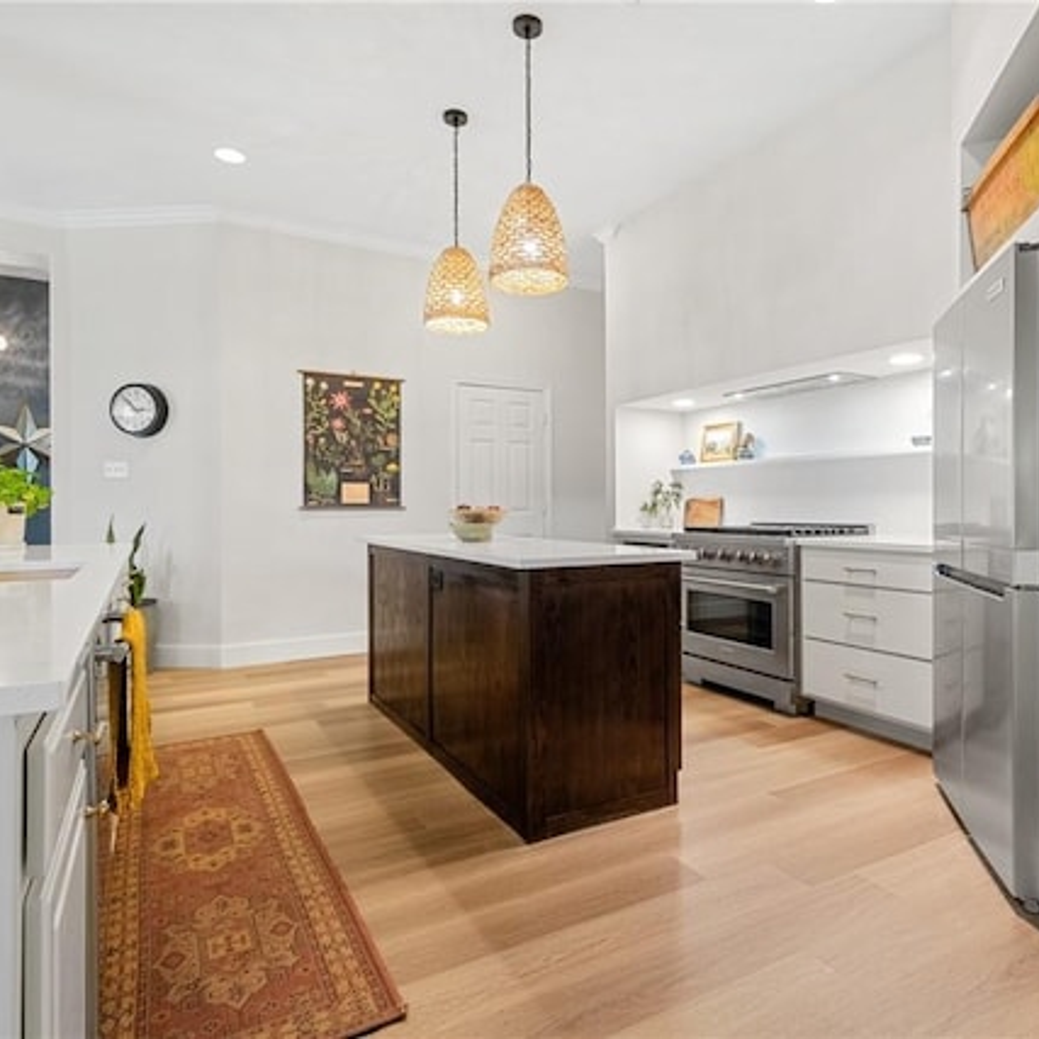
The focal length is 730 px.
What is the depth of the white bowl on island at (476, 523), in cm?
296.2
